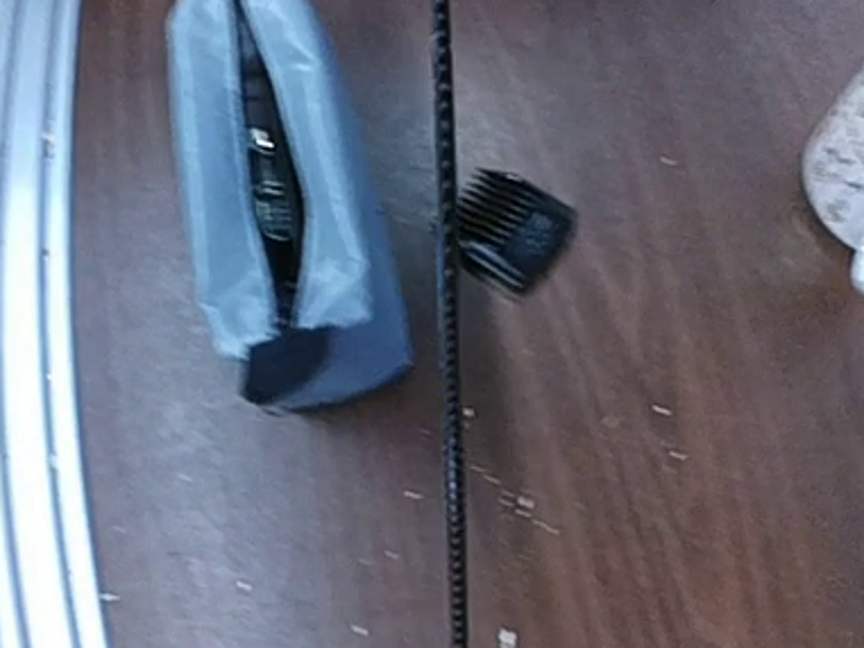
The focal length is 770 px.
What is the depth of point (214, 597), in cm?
32.1
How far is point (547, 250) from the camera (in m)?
0.359
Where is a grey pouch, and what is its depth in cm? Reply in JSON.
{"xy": [298, 293], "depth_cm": 26.5}
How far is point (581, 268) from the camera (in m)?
0.364
